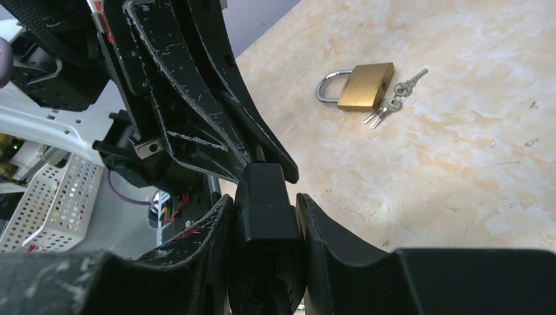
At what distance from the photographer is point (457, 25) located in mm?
329

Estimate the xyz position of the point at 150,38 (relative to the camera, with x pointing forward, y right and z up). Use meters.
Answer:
(0.142, -0.065, 0.061)

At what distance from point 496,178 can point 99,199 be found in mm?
734

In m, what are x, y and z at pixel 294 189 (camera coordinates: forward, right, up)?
(0.347, 0.020, -0.037)

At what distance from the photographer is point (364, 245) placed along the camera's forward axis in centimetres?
8.1

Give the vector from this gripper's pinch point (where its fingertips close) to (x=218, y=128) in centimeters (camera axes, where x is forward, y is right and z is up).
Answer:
(0.6, -2.8, 3.7)

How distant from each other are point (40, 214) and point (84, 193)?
0.620 feet

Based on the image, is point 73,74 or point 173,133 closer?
point 173,133

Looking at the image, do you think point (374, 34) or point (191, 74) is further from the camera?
point (374, 34)

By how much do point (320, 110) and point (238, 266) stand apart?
1.056 ft

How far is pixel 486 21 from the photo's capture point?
0.309 m

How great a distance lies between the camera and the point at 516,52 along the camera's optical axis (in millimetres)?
273

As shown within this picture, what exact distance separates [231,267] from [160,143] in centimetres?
12.4

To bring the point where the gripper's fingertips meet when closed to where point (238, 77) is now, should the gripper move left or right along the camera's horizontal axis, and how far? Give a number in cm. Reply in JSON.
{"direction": "left", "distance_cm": 2.0}

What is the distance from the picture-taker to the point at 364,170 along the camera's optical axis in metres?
0.306

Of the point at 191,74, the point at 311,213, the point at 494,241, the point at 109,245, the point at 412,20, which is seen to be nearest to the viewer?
the point at 311,213

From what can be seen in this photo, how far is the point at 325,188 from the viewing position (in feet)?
1.059

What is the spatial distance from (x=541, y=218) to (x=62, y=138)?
490mm

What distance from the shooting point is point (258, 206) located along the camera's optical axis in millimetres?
102

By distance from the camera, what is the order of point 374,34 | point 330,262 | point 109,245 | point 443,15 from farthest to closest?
point 109,245 > point 374,34 > point 443,15 > point 330,262

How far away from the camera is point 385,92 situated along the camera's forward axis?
0.340m

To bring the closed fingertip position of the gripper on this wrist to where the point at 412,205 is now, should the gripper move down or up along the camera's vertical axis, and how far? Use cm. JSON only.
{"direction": "down", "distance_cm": 2.2}

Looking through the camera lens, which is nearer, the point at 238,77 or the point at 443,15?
the point at 238,77

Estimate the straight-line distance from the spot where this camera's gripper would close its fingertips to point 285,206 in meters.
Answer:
0.045

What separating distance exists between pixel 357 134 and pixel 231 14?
0.441 metres

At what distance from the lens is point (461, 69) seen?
0.298 meters

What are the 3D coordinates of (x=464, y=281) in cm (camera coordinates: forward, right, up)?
(3.2, 2.1, -1.4)
